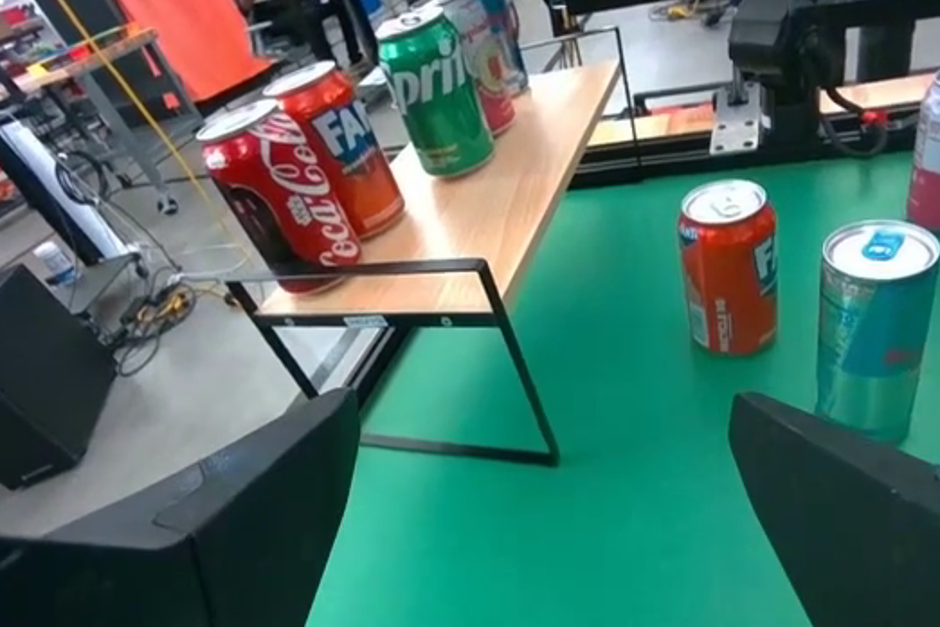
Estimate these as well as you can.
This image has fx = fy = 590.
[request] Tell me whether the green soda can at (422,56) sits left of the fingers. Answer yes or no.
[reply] Yes.
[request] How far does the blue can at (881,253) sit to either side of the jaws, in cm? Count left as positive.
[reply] -18.8
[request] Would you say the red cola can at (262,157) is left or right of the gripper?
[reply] left
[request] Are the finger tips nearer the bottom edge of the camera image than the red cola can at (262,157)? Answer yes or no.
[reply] Yes.
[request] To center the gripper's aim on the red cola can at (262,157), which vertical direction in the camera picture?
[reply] up
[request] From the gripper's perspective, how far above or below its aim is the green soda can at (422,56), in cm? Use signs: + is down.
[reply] -8.7
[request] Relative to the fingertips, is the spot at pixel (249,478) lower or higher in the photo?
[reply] Lower.
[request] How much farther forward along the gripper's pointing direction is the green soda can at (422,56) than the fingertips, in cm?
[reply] 36.6
